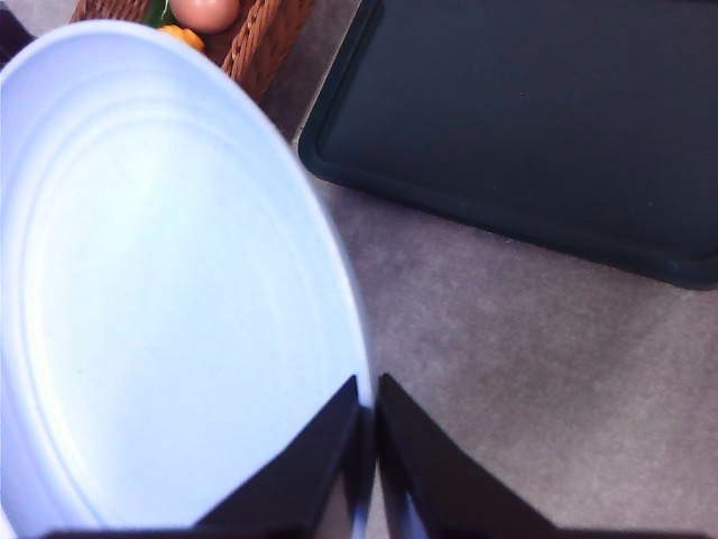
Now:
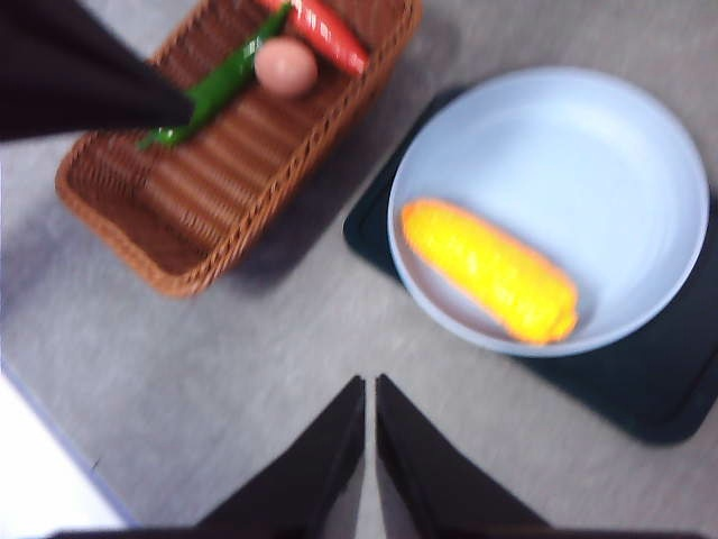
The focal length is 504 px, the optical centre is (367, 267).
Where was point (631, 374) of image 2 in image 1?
[662, 216]
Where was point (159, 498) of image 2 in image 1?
hidden
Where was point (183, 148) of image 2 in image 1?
hidden
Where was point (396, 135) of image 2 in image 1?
[339, 40]
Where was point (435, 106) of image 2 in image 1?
out of view
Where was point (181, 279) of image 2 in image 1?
hidden
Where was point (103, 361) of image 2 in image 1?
hidden
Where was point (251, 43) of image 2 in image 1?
out of view
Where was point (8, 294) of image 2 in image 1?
out of view
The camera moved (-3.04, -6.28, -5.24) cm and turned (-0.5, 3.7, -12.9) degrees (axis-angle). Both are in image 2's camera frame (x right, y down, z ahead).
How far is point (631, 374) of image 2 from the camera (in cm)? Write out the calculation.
Match in image 1: (662, 216)
Lens distortion: small
Without the rotation = (662, 216) rotated by (0.5, -3.7, 12.9) degrees = (624, 275)
Shift in y = 275 - 374 = -99 px
Pixels from centre = 275 - 267 = 8 px
Depth = (focal length × move down - pixels from centre × move ahead) / shift = (504 × (-6.28) - 8 × (-5.24)) / (-99) = (-3165.12 - (-41.92)) / (-99) = -3123.2 / (-99) = 31.5 cm
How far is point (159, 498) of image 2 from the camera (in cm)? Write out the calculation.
Match in image 1: hidden, so can't triangulate
Estimated depth ≈ 36.9 cm
